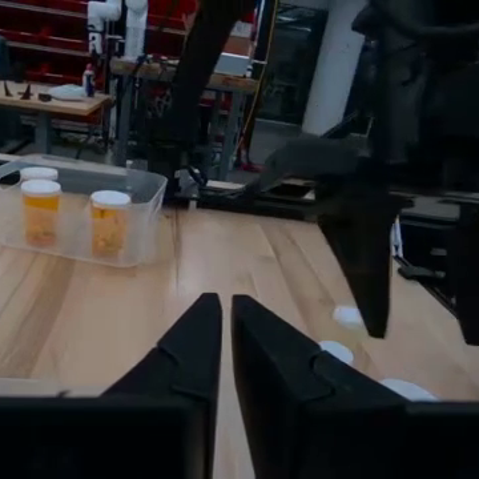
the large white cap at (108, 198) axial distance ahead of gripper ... 15.6 inches
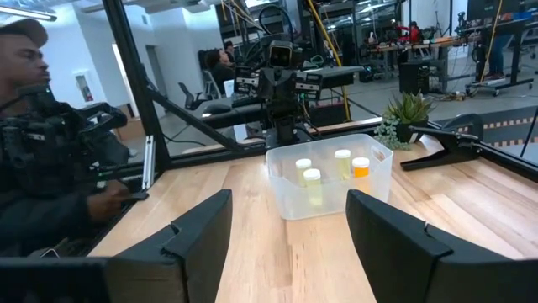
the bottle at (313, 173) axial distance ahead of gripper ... 11.7 inches
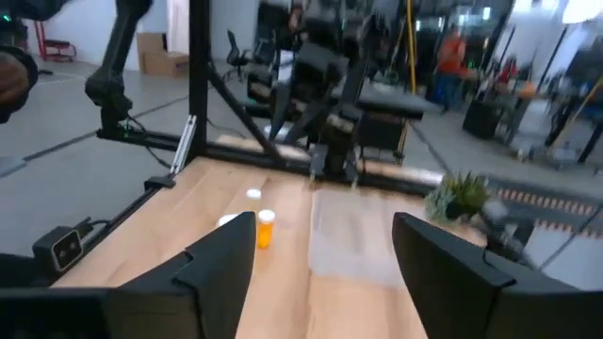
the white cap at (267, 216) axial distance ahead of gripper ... 13.5 inches
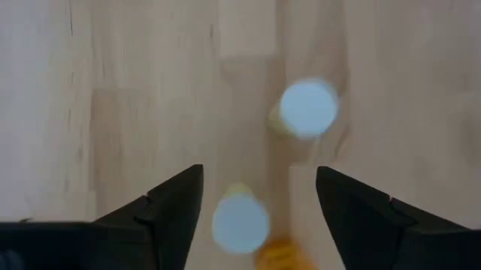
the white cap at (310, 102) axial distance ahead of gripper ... 0.7 inches
